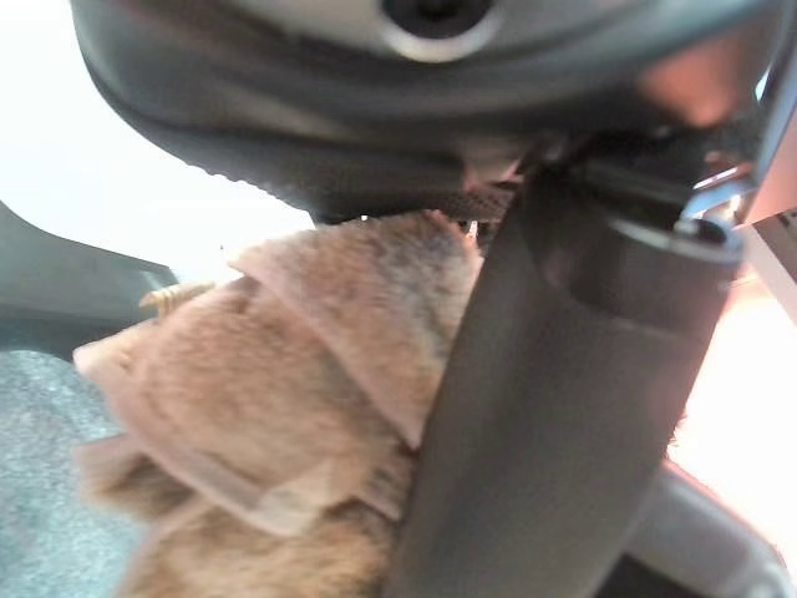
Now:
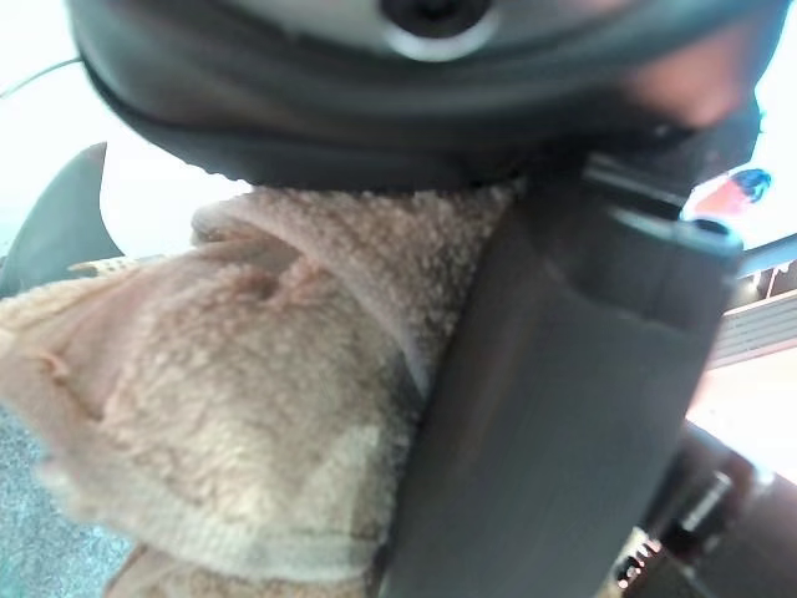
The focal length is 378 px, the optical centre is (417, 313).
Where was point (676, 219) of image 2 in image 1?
on the gripper
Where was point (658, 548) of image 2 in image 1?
hidden
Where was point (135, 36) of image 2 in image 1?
on the gripper
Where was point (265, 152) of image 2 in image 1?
on the gripper
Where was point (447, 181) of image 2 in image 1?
on the gripper
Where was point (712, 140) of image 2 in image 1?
on the gripper
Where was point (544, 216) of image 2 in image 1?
on the gripper
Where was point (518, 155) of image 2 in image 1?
on the gripper
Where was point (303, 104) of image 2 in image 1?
on the gripper
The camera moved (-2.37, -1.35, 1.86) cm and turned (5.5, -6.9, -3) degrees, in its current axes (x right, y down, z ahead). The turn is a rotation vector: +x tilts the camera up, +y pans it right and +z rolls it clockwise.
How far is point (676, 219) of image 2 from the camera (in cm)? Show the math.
In image 1: it moves with the camera, so can't triangulate
Estimated depth: about 5.7 cm
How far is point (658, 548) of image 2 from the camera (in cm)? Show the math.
In image 1: hidden, so can't triangulate
Estimated depth: about 13.8 cm
